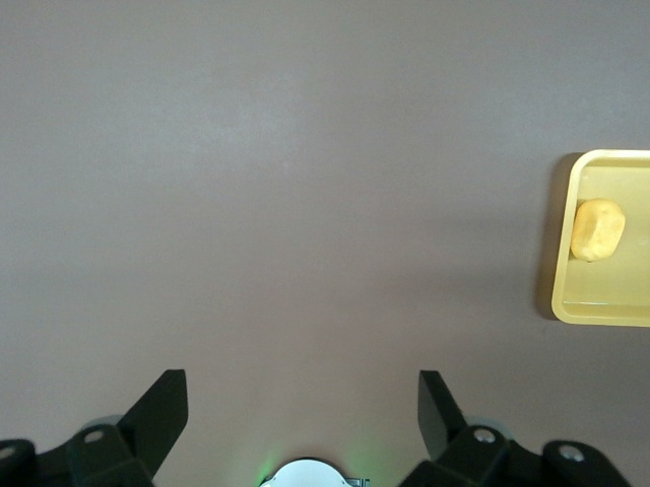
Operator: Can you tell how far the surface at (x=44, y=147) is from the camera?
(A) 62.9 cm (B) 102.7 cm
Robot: A
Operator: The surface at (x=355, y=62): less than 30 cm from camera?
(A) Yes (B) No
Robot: B
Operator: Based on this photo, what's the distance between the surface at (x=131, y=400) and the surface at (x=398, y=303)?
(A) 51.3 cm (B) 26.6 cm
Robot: A
